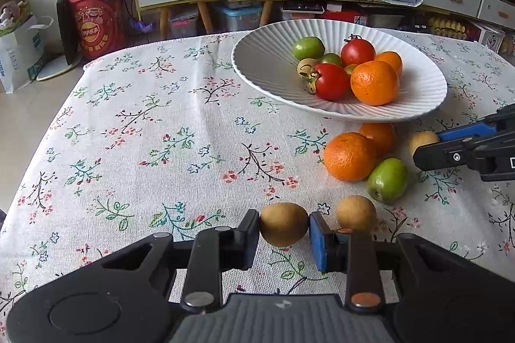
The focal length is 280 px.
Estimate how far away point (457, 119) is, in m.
0.27
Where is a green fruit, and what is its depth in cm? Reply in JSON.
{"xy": [387, 183], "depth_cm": 17.8}
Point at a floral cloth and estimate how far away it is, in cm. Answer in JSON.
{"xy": [160, 140], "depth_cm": 22.6}
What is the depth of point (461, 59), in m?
0.40
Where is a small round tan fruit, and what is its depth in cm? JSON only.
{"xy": [284, 222], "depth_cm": 14.0}
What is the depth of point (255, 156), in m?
0.22
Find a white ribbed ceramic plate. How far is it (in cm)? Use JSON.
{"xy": [265, 63], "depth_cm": 26.7}
